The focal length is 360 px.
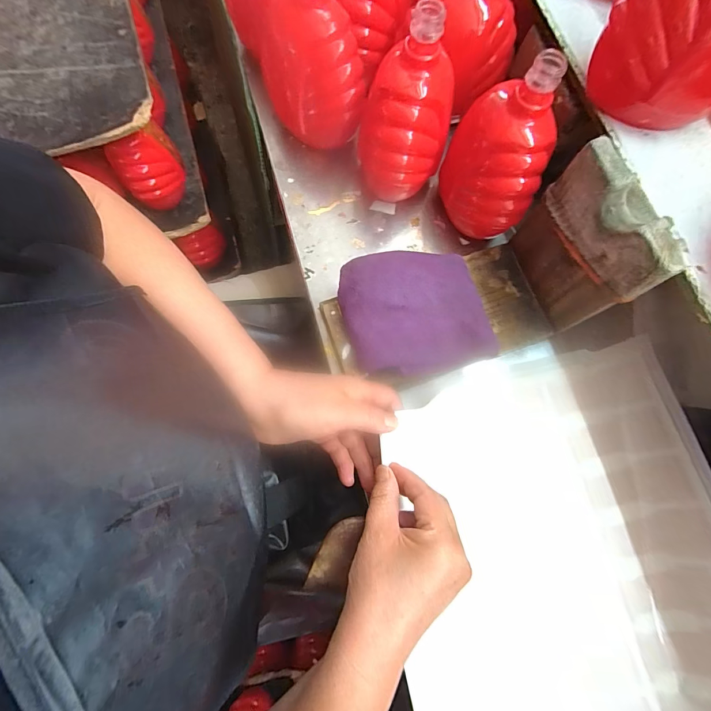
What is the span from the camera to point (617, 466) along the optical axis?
35.6 cm

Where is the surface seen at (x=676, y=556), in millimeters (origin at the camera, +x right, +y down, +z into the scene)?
(293, 183, 325)

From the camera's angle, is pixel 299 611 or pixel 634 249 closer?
pixel 634 249

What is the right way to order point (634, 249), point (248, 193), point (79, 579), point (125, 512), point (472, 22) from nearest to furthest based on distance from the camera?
point (79, 579) → point (125, 512) → point (634, 249) → point (472, 22) → point (248, 193)

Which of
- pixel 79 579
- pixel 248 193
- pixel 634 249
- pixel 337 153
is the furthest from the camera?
pixel 248 193

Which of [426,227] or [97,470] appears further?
[426,227]

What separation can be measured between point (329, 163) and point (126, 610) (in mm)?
465

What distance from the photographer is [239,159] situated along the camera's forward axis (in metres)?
1.195

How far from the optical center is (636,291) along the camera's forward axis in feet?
0.898

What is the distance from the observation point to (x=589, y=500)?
347mm

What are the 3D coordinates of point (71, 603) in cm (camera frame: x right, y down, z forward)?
(-11.9, 10.4, 15.0)

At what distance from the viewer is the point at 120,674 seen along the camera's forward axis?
15.5 cm

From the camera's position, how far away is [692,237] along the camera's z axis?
0.289 meters

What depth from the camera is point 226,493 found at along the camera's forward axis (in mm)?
223

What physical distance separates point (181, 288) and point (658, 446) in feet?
1.523

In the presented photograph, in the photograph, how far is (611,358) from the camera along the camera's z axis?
37.7 cm

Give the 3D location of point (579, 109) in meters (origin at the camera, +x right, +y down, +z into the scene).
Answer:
(0.217, -0.238, 0.344)

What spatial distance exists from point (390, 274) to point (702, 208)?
0.264 metres

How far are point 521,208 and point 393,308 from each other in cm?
16.2

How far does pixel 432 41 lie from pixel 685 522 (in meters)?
0.480

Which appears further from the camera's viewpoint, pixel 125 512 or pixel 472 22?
pixel 472 22

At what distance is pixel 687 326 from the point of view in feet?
1.184

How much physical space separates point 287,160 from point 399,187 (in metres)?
0.160
